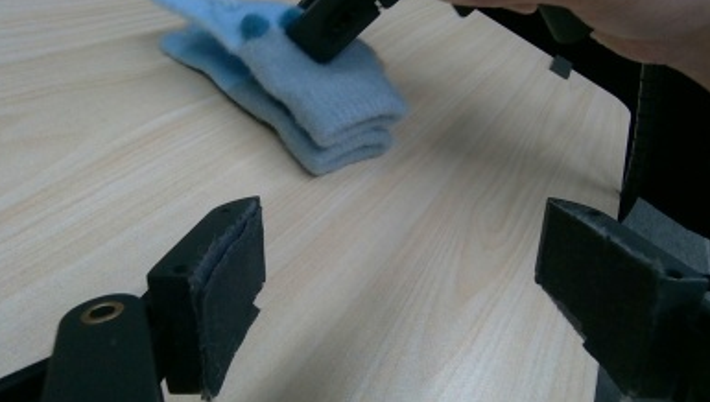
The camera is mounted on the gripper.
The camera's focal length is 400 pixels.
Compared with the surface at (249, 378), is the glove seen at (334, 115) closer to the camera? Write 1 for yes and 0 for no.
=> 0
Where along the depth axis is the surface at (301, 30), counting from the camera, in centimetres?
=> ~17.9 cm
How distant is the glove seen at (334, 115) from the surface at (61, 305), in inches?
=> ~4.8 in
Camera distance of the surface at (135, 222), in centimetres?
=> ~15.2 cm
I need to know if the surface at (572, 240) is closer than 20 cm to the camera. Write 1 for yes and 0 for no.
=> 1
